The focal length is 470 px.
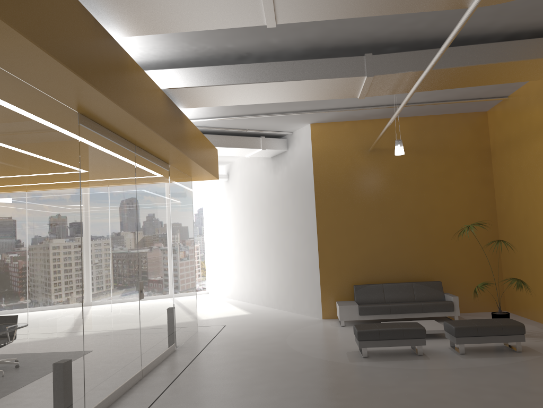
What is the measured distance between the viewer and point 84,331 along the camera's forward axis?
16.2ft

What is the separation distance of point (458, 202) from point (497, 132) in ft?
5.60

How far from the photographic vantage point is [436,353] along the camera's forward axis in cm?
701

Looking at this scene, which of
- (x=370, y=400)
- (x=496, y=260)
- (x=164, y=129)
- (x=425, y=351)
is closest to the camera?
(x=370, y=400)

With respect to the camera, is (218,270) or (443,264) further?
(218,270)

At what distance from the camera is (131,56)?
6644 millimetres

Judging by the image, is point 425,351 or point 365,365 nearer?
point 365,365

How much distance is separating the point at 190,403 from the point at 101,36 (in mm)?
4042

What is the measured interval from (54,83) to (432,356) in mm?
6036

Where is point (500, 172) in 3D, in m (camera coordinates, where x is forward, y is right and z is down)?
(10.24, 4.98, -0.69)

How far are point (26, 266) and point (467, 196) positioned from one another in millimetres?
9336

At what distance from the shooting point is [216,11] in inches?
186

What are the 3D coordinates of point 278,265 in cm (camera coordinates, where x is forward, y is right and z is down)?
(1258, 18, 165)

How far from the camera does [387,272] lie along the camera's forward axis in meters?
10.6

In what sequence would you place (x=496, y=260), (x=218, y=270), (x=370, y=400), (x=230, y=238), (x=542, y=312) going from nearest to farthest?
(x=370, y=400) → (x=542, y=312) → (x=496, y=260) → (x=230, y=238) → (x=218, y=270)

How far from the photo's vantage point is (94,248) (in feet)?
17.4

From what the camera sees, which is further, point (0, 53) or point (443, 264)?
point (443, 264)

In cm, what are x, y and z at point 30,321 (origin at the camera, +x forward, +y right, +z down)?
(398, -204, 99)

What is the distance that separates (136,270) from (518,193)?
7512mm

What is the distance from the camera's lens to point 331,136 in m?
10.9

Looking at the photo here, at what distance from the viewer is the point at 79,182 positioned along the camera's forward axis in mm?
5007

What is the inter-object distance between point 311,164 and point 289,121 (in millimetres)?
1133

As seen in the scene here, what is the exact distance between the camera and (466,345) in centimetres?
744
